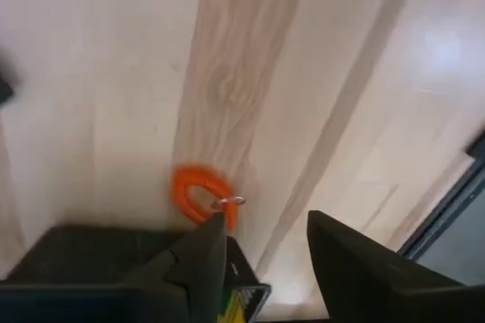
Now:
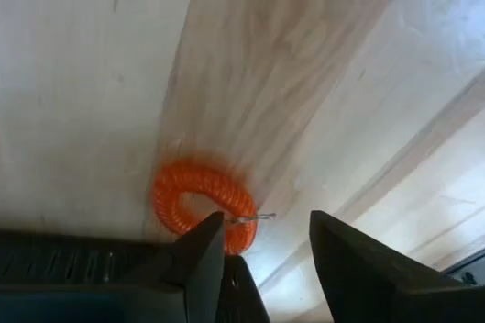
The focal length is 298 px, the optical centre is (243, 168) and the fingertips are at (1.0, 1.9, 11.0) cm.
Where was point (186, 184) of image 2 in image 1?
[190, 181]
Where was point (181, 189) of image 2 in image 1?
[187, 184]
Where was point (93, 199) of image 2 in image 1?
[136, 198]
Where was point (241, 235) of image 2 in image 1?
[228, 212]
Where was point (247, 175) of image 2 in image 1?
[225, 173]
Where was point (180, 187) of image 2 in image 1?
[186, 183]
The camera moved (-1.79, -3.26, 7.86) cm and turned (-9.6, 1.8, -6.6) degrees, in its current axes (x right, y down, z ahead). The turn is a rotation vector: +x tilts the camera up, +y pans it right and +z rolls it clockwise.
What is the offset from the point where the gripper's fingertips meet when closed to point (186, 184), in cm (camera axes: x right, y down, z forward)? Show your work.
Same point in image 1: (190, 181)
Lens distortion: small
Corrected for the turn = (190, 181) rotated by (9.6, -1.8, 6.6) degrees = (182, 124)
Disparity in y = 124 - 184 = -60 px
Pixels from centre = 124 - 168 = -44 px
Depth = (focal length * move down - pixels from centre * move ahead) / disparity = (298 * (-3.26) - (-44) * 7.86) / (-60) = (-971.48 - (-345.84)) / (-60) = -625.64 / (-60) = 10.4 cm
Right of the camera = (x - centre x) * depth / focal length = (186 - 243) * 10.4 / 298 = -2.0 cm
Down from the camera = (y - centre y) * depth / focal length = (184 - 168) * 10.4 / 298 = 0.6 cm
Offset = (right, down, depth) - fingertips = (-2.0, 0.6, 10.4) - (1.0, 1.9, 11.0) = (-3.0, -1.3, -0.6) cm
Between the fingers? maybe
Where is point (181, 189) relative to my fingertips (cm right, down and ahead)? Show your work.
Same point in image 1: (187, 184)
Lens distortion: small
Corrected for the turn = (187, 184) rotated by (9.6, -1.8, 6.6) degrees = (178, 127)
Disparity in y = 127 - 189 = -62 px
Pixels from centre = 127 - 168 = -41 px
Depth = (focal length * move down - pixels from centre * move ahead) / disparity = (298 * (-3.26) - (-41) * 7.86) / (-62) = (-971.48 - (-322.26)) / (-62) = -649.22 / (-62) = 10.5 cm
Right of the camera = (x - centre x) * depth / focal length = (181 - 243) * 10.5 / 298 = -2.2 cm
Down from the camera = (y - centre y) * depth / focal length = (189 - 168) * 10.5 / 298 = 0.7 cm
Offset = (right, down, depth) - fingertips = (-2.2, 0.7, 10.5) - (1.0, 1.9, 11.0) = (-3.2, -1.2, -0.5) cm
Between the fingers? maybe
